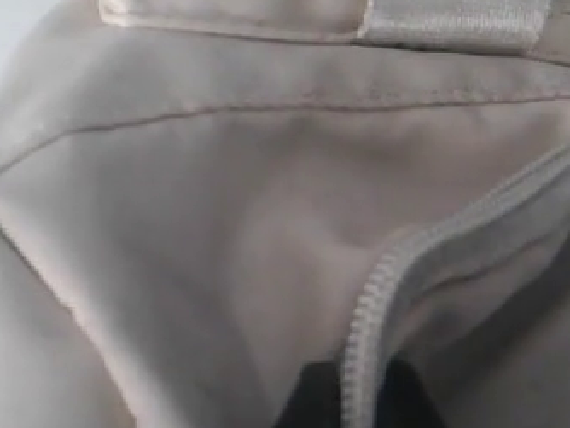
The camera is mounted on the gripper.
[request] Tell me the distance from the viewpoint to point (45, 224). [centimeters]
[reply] 13.6 centimeters
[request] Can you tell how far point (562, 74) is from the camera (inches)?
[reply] 7.1 inches
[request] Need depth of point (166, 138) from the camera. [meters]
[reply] 0.150 meters
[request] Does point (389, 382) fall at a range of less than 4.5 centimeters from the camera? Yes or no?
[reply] No
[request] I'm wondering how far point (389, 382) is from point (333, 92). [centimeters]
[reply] 7.4 centimeters
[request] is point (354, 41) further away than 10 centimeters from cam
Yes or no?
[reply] Yes
